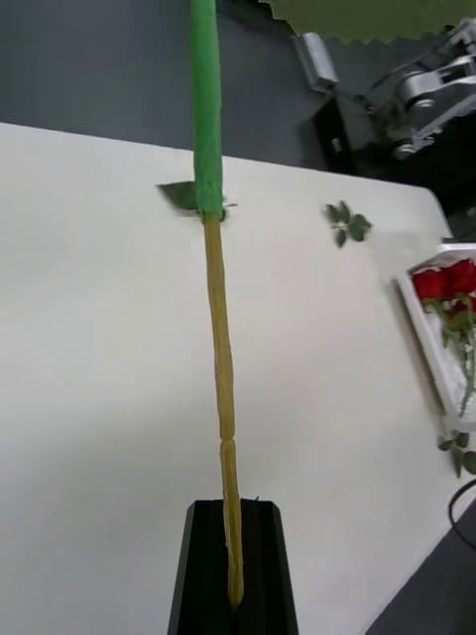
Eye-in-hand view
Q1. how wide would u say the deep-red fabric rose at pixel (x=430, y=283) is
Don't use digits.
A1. six centimetres

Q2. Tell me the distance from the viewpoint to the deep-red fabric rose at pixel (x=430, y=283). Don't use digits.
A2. seventy-nine centimetres

